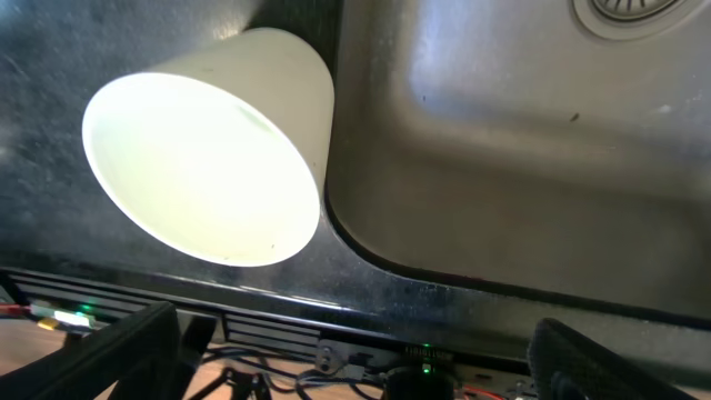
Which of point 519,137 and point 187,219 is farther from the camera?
point 519,137

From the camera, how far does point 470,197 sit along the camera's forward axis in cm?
32.0

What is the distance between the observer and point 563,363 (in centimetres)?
8.3

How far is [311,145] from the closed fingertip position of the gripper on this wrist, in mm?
61

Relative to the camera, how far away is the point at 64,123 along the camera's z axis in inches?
8.48

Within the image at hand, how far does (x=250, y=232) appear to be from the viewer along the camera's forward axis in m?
0.148

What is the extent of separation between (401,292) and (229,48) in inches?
8.49

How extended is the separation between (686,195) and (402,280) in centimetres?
30.3

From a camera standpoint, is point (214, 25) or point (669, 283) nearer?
point (214, 25)

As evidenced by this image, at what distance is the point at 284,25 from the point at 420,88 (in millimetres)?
189

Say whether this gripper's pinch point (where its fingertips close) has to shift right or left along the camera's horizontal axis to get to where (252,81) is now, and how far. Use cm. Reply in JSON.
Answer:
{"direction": "left", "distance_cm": 3.2}

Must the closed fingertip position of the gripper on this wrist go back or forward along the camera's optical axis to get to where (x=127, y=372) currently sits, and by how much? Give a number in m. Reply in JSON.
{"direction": "back", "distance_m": 0.020}

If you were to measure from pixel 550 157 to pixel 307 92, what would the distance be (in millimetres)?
295

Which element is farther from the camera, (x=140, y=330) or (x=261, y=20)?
(x=261, y=20)

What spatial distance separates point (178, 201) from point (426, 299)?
205 millimetres

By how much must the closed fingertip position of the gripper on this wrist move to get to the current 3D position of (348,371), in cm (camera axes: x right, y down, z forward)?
(-0.5, 12.5, 24.7)

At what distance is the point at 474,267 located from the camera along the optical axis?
0.281 m

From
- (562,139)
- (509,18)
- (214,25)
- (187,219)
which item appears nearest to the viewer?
(187,219)

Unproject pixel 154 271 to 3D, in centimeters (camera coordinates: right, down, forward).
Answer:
(-16.8, 5.8, 30.6)

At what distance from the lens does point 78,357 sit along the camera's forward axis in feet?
0.225

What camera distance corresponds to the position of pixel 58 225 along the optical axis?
28.1 centimetres

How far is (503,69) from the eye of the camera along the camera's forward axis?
313 mm

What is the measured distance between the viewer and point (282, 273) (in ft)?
0.937

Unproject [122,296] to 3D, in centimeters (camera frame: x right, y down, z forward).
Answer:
(-21.7, 8.7, 34.0)

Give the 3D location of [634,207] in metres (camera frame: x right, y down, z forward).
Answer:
(0.268, 0.003, 0.344)

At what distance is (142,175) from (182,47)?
0.255 feet

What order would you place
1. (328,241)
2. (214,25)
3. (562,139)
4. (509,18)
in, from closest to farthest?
(214,25) < (328,241) < (509,18) < (562,139)
